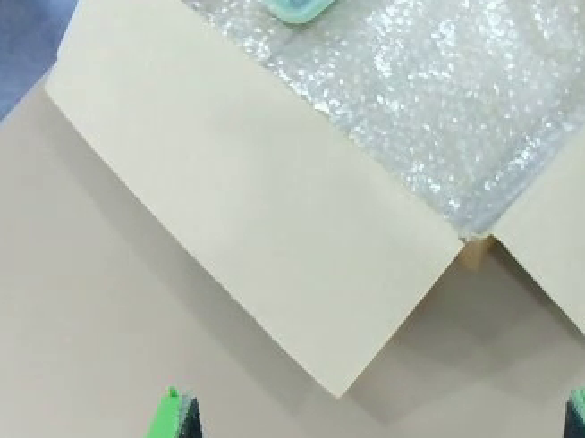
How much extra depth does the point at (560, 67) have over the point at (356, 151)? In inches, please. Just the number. 3.0
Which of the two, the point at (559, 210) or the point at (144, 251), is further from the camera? point at (144, 251)
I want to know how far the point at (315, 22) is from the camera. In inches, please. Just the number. 19.1
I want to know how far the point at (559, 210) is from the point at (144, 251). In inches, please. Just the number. 11.7
